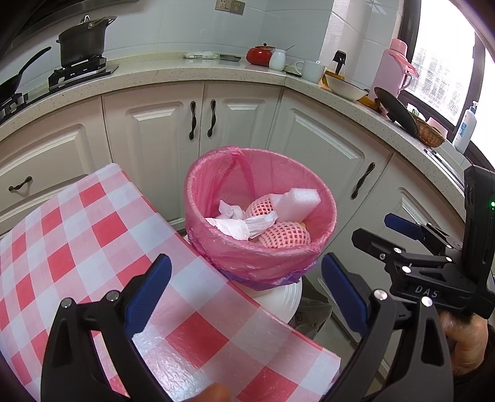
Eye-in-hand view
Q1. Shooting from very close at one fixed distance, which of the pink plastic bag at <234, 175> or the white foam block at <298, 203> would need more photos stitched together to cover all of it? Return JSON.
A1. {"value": "the pink plastic bag"}

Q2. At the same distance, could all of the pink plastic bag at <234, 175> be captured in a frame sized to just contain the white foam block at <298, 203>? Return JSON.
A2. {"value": "no"}

